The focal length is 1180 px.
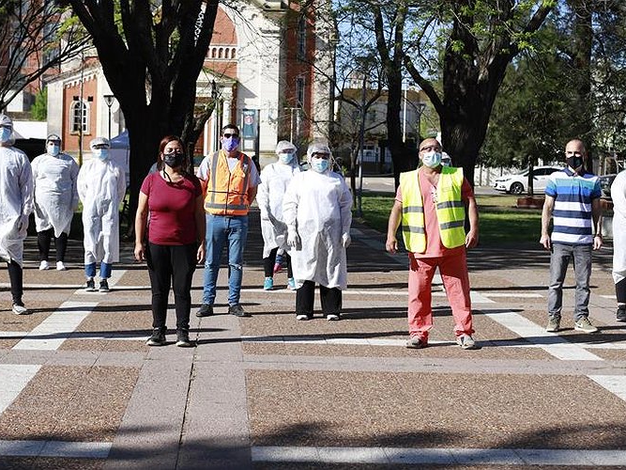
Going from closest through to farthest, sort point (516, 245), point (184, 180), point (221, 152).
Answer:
point (184, 180) → point (221, 152) → point (516, 245)

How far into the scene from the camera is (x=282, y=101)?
57.2m

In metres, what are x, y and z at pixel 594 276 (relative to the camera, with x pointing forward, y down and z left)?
(17.84, 0.62, -4.19)

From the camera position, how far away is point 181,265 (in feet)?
31.8

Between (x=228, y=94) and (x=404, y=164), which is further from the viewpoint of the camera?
(x=228, y=94)

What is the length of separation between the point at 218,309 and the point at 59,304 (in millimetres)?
1729

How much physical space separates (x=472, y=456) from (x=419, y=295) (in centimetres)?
382

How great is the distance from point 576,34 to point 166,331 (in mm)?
16265

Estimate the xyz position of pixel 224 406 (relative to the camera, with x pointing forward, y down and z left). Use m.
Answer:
(7.30, 1.06, 0.54)

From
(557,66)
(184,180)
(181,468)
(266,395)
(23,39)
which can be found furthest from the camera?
(23,39)

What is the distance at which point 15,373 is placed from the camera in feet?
27.0

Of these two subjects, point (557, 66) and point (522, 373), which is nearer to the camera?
point (522, 373)

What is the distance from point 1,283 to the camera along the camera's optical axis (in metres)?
14.5

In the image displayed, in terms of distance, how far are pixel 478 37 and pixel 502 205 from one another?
2816cm

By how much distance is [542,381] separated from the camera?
27.9 feet

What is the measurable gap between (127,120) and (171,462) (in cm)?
1612

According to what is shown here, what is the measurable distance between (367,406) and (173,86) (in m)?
16.2

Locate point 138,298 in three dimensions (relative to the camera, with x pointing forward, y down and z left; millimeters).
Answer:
(13248, 713, 1964)

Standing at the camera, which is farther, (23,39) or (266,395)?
(23,39)

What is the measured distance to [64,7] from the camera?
28.2 metres

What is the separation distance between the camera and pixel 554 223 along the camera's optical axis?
445 inches

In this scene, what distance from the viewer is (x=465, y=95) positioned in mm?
22536

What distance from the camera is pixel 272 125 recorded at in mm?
61748
